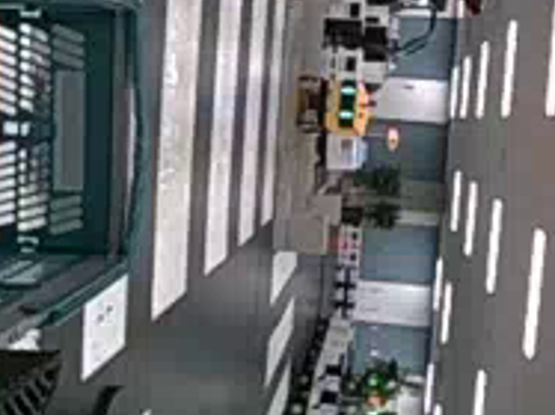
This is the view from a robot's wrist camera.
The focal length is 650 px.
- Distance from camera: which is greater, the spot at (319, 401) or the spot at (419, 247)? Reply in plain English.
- It would be the spot at (419, 247).
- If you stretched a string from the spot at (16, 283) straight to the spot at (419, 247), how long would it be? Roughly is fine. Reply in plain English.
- 13.4 m
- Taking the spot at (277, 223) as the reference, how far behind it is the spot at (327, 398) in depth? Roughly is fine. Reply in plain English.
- The spot at (327, 398) sits 3.1 m further back.
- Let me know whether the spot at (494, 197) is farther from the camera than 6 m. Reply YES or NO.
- YES
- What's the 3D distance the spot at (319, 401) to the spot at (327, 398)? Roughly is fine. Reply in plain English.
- That's roughly 0.3 m.
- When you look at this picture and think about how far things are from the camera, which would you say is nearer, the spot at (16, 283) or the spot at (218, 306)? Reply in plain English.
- The spot at (16, 283), by the look of it.
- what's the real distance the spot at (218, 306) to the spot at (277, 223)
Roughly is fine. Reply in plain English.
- Just about 2.2 m.
